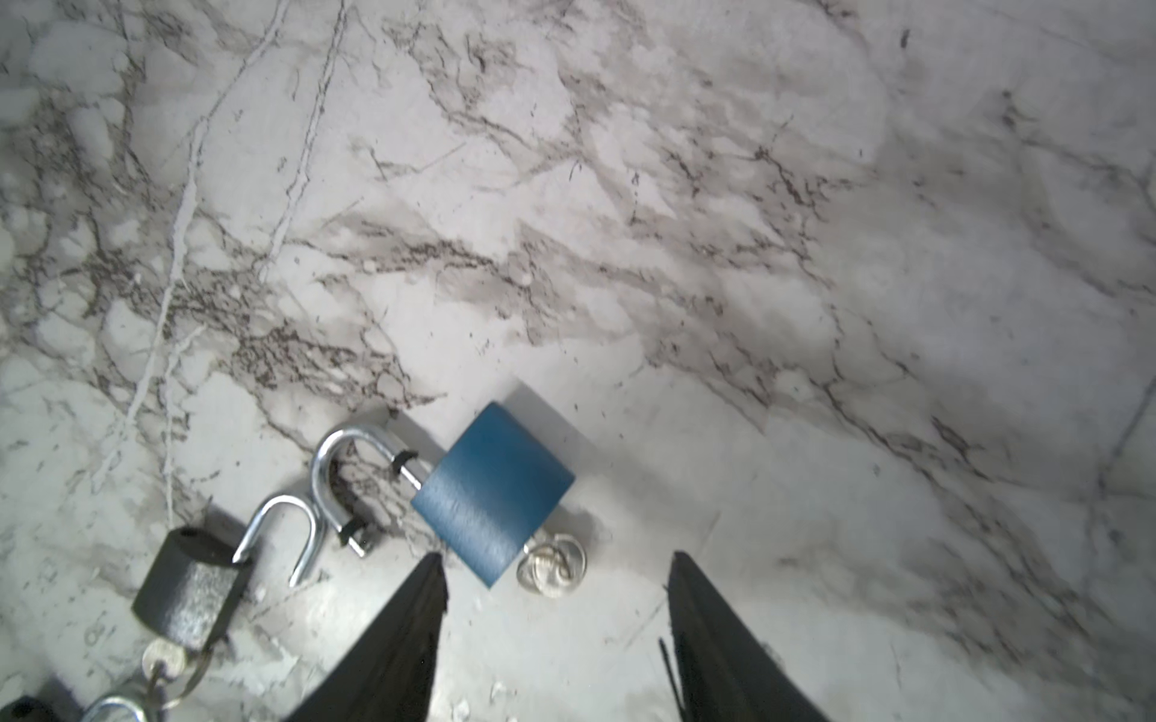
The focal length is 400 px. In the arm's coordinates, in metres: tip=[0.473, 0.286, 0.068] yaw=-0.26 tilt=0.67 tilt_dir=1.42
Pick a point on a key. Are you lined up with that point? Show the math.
Key: at (554, 566)
Where the gripper would land, going straight down: (568, 526)
Offset right in the picture ≈ -0.005 m
Offset up in the picture ≈ -0.013 m
Picture right, in the arm's axes = (cos(yaw), sin(yaw)) = (cos(-0.26), sin(-0.26)) = (0.966, -0.257)
Picture up, in the arm's axes = (-sin(yaw), cos(yaw)) = (0.257, 0.966)
Move = offset right × picture right + offset up × picture up = -0.005 × (0.966, -0.257) + (-0.013) × (0.257, 0.966) = (-0.008, -0.011) m
New position = tip + move = (0.473, 0.286) + (-0.008, -0.011) = (0.465, 0.275) m
Distance to move = √((-0.008)² + (-0.011)²) = 0.014 m
Lined up (within 0.02 m)? 0.014 < 0.02, so yes
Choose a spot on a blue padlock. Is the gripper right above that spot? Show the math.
Blue padlock: at (494, 491)
Where the gripper would land, going straight down: (568, 526)
Offset right in the picture ≈ -0.024 m
Offset up in the picture ≈ 0.013 m
Picture right, in the arm's axes = (cos(yaw), sin(yaw)) = (cos(-0.26), sin(-0.26)) = (0.966, -0.257)
Picture up, in the arm's axes = (-sin(yaw), cos(yaw)) = (0.257, 0.966)
Move = offset right × picture right + offset up × picture up = -0.024 × (0.966, -0.257) + 0.013 × (0.257, 0.966) = (-0.020, 0.019) m
New position = tip + move = (0.473, 0.286) + (-0.020, 0.019) = (0.453, 0.305) m
Distance to move = √((-0.020)² + 0.019²) = 0.028 m
Lined up (within 0.02 m)? 0.028 ≥ 0.02, so no
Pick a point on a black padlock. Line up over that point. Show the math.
Black padlock: at (187, 594)
Where the gripper would land, going straight down: (568, 526)
Offset right in the picture ≈ -0.136 m
Offset up in the picture ≈ -0.022 m
Picture right, in the arm's axes = (cos(yaw), sin(yaw)) = (cos(-0.26), sin(-0.26)) = (0.966, -0.257)
Picture up, in the arm's axes = (-sin(yaw), cos(yaw)) = (0.257, 0.966)
Move = offset right × picture right + offset up × picture up = -0.136 × (0.966, -0.257) + (-0.022) × (0.257, 0.966) = (-0.137, 0.014) m
New position = tip + move = (0.473, 0.286) + (-0.137, 0.014) = (0.336, 0.300) m
Distance to move = √((-0.137)² + 0.014²) = 0.138 m
Lined up before moving (within 0.02 m)? 0.138 ≥ 0.02, so no
